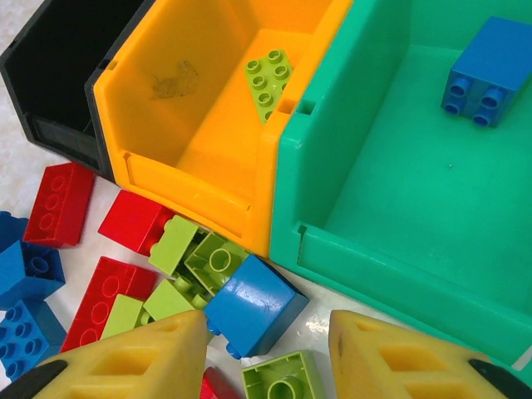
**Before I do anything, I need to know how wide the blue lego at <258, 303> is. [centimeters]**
4 cm

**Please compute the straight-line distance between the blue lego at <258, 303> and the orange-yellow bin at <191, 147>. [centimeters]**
14 cm

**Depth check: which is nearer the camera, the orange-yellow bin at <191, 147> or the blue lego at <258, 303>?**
the blue lego

